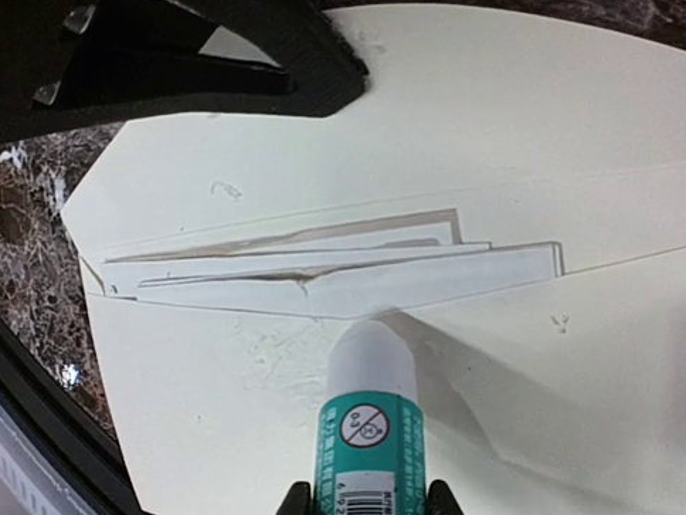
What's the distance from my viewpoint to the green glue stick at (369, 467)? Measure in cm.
About 8.4 cm

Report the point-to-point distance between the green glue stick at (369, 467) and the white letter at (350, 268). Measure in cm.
About 5.2 cm

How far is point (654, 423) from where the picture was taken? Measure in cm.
About 9.6 cm

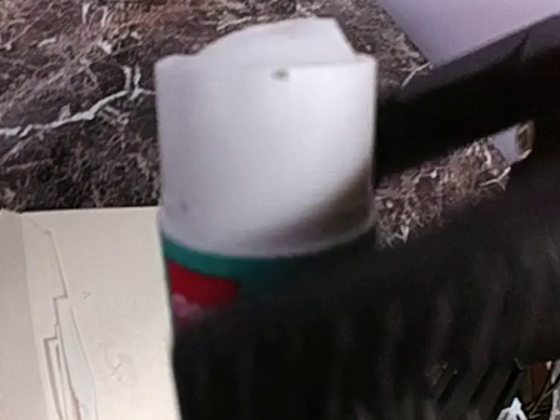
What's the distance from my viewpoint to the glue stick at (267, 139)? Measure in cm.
About 4.7 cm

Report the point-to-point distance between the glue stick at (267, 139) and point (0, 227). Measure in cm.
About 26.7 cm

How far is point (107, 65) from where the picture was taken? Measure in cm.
About 36.3 cm

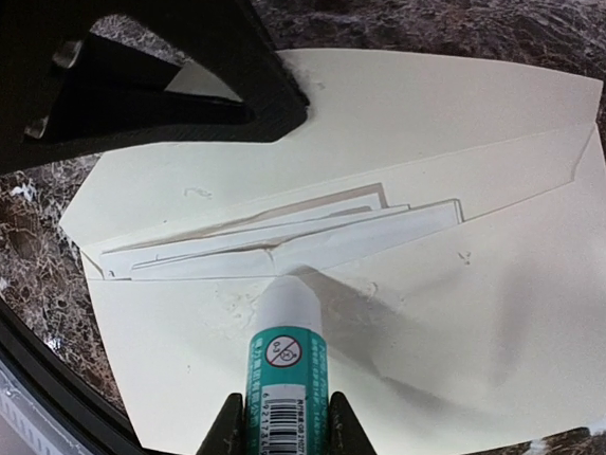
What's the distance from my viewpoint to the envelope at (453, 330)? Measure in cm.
About 10.9 cm

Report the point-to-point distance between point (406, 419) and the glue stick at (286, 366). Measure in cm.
About 6.1 cm

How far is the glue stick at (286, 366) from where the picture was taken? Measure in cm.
About 8.7 cm

